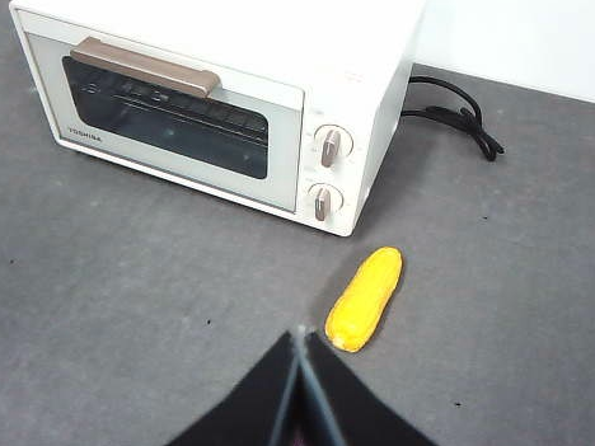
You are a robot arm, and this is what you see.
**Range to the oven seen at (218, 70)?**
Depth: 51.0 cm.

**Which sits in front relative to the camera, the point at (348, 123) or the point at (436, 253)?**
The point at (348, 123) is the nearer one.

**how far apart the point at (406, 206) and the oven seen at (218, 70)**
I get 29.1 cm.

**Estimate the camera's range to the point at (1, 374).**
The point at (1, 374) sits about 51.1 cm away.

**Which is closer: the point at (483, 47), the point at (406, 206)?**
That would be the point at (406, 206).

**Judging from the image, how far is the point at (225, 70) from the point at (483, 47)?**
Approximately 49.3 cm.

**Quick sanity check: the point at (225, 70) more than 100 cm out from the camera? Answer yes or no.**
No

